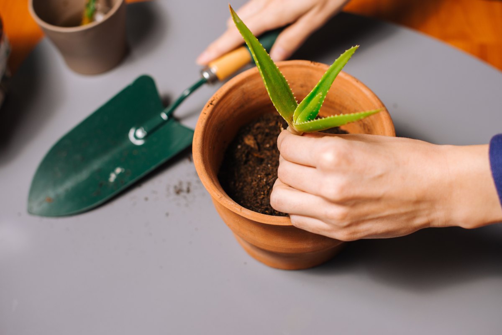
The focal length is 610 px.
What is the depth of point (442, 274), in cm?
45.6
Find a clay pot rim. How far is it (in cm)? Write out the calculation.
Location: (201, 132)
Edge pixels: (208, 192), (320, 63)
Apparent size = √((320 - 208)² + (192 - 63)²) = 171 px
Actual size ≈ 11.4 cm
Distance = focal length × actual size / apparent size = 610 × 11.4 / 171 = 40.7 cm
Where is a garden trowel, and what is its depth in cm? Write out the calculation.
Location: (120, 143)
Edge pixels: (27, 209), (278, 30)
Apparent size = √((278 - 27)² + (209 - 30)²) = 308 px
Actual size ≈ 26.6 cm
Distance = focal length × actual size / apparent size = 610 × 26.6 / 308 = 52.7 cm
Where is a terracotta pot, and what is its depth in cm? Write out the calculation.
Location: (245, 110)
Edge pixels: (253, 256), (296, 60)
Apparent size = √((296 - 253)² + (256 - 60)²) = 201 px
Actual size ≈ 14.3 cm
Distance = focal length × actual size / apparent size = 610 × 14.3 / 201 = 43.4 cm
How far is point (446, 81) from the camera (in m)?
0.539
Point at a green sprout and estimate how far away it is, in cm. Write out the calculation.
Location: (286, 95)
Edge pixels: (229, 5), (344, 124)
Apparent size = √((344 - 229)² + (124 - 5)²) = 165 px
Actual size ≈ 9.9 cm
Distance = focal length × actual size / apparent size = 610 × 9.9 / 165 = 36.6 cm
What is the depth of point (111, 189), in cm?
50.5
